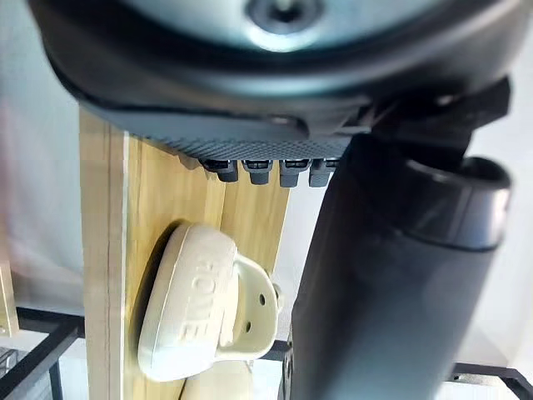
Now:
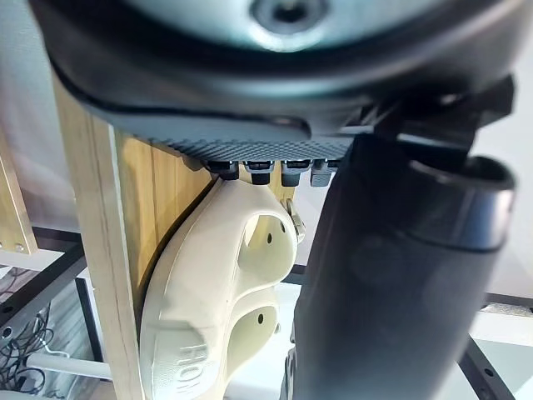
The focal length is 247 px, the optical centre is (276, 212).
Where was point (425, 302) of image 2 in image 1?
moved
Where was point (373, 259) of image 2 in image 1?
on the gripper
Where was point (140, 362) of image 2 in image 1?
out of view
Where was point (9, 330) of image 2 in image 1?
out of view
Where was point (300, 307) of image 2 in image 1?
on the gripper
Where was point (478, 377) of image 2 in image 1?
out of view
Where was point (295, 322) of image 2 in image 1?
on the gripper
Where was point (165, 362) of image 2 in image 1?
out of view
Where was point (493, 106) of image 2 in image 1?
on the gripper
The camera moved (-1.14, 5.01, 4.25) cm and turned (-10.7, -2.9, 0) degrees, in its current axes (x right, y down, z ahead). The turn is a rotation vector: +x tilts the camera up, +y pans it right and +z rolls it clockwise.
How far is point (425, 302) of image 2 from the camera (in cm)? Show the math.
In image 1: it moved, so can't triangulate
Estimated depth ~ 4.5 cm
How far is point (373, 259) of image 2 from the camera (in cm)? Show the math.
In image 1: it moves with the camera, so can't triangulate
Estimated depth ~ 5.0 cm
